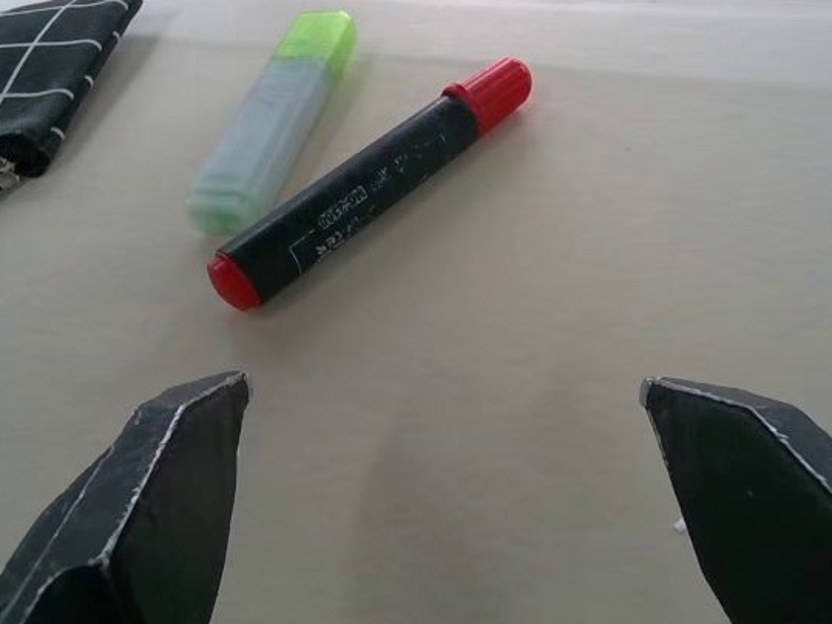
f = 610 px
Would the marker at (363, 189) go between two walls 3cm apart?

Yes.

